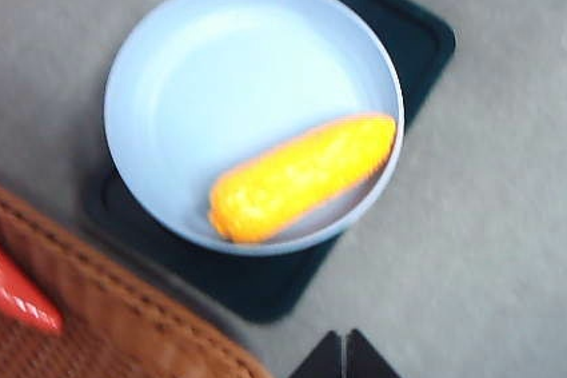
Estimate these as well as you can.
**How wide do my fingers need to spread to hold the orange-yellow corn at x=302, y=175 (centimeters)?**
4.8 centimeters

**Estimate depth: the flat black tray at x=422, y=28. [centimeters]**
47.9 centimeters

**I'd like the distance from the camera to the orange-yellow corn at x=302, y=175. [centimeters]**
39.5 centimeters

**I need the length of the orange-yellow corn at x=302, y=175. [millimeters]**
142 millimeters

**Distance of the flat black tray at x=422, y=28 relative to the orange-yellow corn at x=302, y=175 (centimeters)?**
17.1 centimeters

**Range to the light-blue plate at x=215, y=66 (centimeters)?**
45.9 centimeters

